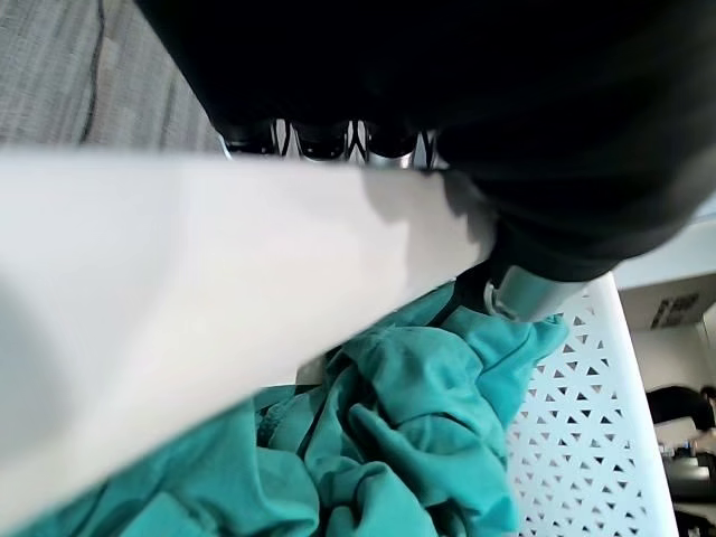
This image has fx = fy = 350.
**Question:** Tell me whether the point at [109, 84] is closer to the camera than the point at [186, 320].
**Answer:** nope

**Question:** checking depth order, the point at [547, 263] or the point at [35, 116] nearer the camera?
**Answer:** point at [547, 263]

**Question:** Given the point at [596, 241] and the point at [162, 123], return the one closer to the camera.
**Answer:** point at [596, 241]

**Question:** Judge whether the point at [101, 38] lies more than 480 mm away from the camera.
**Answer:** yep

